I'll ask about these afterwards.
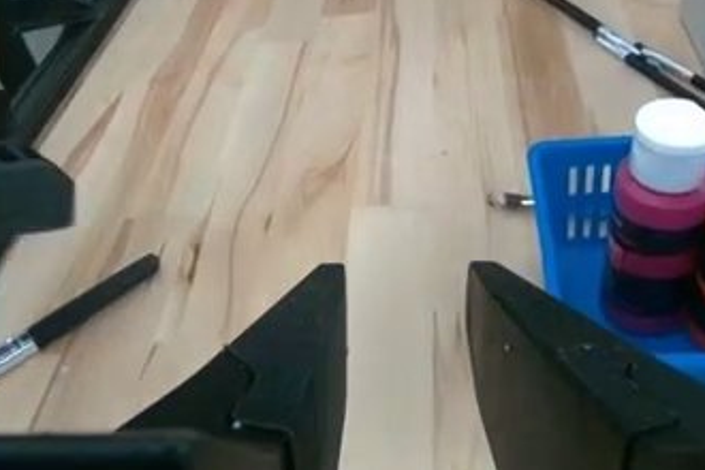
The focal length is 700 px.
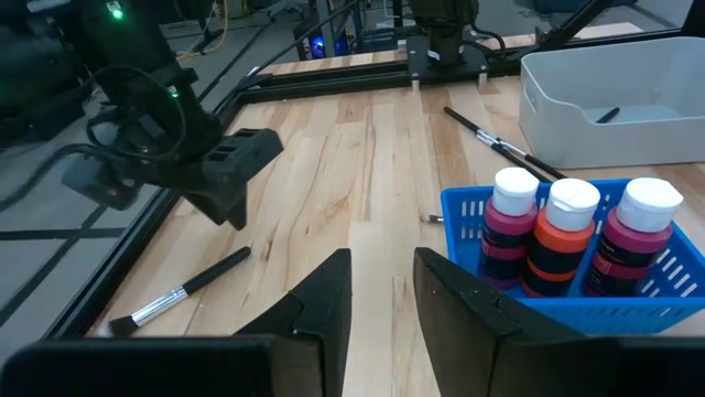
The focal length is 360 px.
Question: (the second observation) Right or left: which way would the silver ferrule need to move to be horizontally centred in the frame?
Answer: Right.

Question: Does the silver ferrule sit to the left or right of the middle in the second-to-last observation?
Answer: Left.

